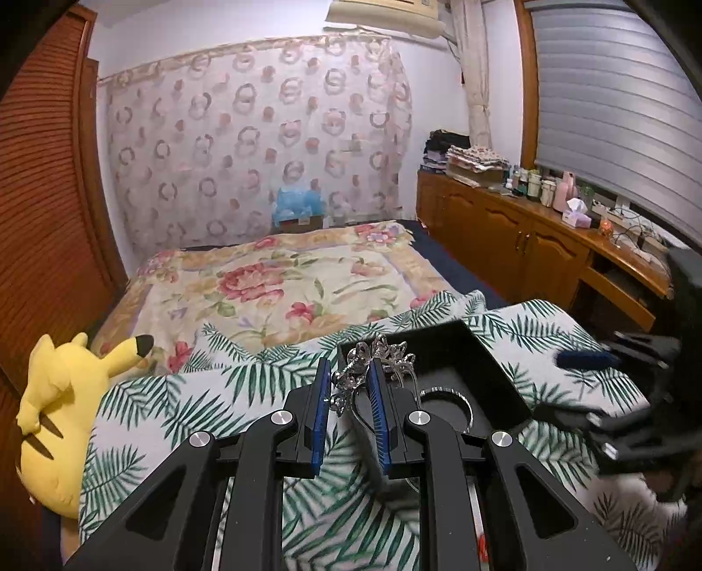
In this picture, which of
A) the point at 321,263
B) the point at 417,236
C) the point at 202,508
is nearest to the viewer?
the point at 202,508

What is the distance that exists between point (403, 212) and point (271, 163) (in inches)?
44.86

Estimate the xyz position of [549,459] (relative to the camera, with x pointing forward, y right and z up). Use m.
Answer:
(0.169, 0.188, -0.152)

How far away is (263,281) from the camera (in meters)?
0.988

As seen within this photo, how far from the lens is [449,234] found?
182.8 centimetres

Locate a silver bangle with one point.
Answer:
[448,398]

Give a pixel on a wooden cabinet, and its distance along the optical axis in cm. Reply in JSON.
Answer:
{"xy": [527, 242], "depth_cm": 116.6}

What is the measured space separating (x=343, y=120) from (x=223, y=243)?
1.274 metres

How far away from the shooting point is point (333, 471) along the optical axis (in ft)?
0.611

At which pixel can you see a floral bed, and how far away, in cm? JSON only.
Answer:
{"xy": [285, 281], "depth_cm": 98.7}

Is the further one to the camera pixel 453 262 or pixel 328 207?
pixel 328 207

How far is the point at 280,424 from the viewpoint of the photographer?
2.94 inches

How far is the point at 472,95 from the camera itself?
4.679 ft

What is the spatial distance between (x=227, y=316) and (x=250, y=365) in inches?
23.80

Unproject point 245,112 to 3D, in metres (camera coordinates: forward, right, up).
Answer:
(1.413, -0.712, 1.268)

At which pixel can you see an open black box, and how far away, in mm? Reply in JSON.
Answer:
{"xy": [474, 352], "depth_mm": 235}

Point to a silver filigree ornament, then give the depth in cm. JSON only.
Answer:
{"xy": [356, 368], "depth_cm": 13.8}

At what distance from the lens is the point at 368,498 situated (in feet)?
0.548

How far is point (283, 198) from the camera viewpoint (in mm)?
1831

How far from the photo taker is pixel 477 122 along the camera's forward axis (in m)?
1.525

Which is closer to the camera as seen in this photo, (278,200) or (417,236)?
(417,236)

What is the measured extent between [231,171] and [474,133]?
1.793 m

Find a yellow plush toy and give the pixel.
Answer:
[62,395]
